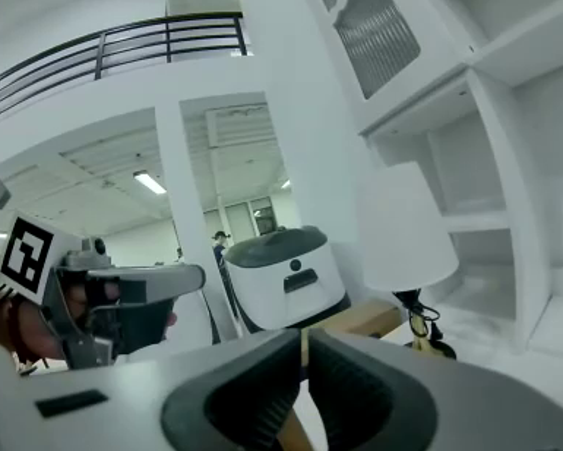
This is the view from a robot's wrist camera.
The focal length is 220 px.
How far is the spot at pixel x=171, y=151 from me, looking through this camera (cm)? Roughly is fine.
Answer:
approximately 160 cm
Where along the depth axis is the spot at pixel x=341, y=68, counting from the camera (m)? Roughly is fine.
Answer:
approximately 0.47 m
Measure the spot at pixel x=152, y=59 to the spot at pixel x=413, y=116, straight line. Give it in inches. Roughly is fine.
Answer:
approximately 103 in
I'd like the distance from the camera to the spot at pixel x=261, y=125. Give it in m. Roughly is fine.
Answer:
approximately 2.74 m
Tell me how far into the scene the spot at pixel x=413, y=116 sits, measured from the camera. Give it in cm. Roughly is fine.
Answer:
approximately 37 cm
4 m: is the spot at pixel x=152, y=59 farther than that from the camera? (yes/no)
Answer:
no
